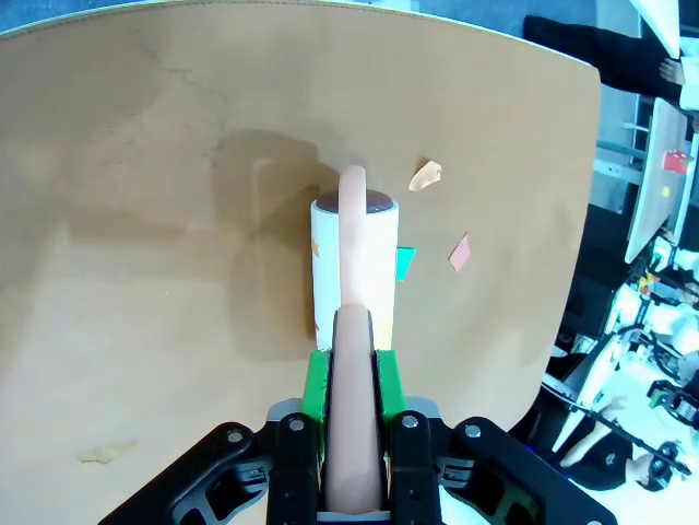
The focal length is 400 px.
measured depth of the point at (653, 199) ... 118.3 cm.
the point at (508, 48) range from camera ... 26.9 cm.
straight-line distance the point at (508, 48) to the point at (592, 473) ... 219.3 cm.
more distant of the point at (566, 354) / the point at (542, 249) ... The point at (566, 354).
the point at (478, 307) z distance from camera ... 36.9 cm.
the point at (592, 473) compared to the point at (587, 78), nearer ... The point at (587, 78).
